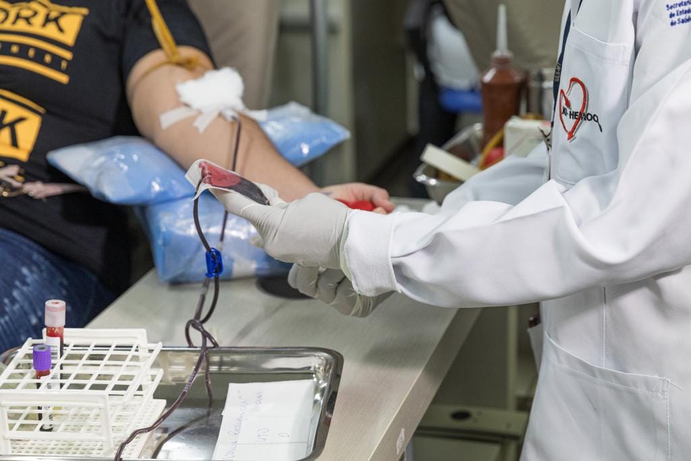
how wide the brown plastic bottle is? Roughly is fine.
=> 6 centimeters.
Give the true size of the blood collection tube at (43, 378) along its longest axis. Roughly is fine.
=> 9 centimeters.
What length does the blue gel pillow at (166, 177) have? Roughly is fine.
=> 39 centimeters.
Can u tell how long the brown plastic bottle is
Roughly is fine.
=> 20 centimeters.
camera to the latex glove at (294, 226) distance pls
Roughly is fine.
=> 138 centimeters.
